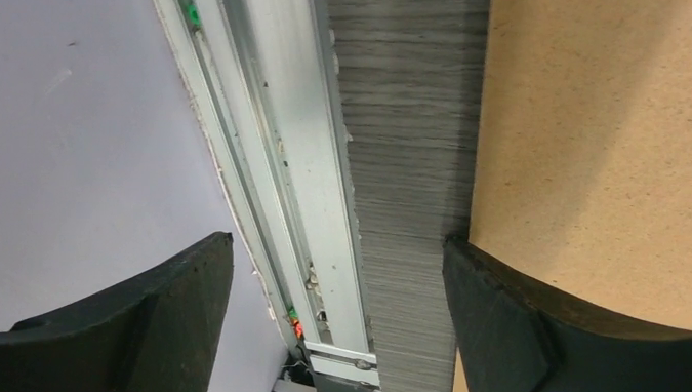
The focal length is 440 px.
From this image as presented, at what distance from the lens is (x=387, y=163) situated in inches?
5.29

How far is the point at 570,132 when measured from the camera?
0.108 meters

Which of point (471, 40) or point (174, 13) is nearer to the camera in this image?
point (471, 40)

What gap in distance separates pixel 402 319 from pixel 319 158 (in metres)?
0.079

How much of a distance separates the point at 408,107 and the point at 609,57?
0.155 ft

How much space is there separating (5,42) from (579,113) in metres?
0.156

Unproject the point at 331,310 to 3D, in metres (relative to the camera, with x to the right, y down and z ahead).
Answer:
(-0.008, 0.061, 0.237)

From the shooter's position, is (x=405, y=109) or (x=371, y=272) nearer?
(x=405, y=109)

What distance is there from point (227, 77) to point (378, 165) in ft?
0.205

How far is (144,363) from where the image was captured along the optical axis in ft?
0.277

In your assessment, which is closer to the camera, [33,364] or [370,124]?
[33,364]

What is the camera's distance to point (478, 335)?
4.50 inches

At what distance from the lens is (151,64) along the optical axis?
0.584ft

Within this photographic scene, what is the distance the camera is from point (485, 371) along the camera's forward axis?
0.357ft

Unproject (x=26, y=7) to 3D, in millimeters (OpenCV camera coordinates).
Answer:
(-94, -56, 128)

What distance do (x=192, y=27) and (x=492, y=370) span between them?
0.160 m

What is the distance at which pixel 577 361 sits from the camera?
0.066m

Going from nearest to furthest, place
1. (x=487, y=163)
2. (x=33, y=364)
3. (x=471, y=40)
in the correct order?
(x=33, y=364) < (x=471, y=40) < (x=487, y=163)

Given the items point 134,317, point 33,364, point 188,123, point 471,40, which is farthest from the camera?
point 188,123

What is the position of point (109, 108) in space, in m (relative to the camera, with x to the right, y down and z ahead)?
(-0.087, -0.032, 0.162)

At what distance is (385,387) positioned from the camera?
24.0 centimetres

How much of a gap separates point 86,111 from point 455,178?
0.128 m

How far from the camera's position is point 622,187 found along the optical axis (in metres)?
0.113
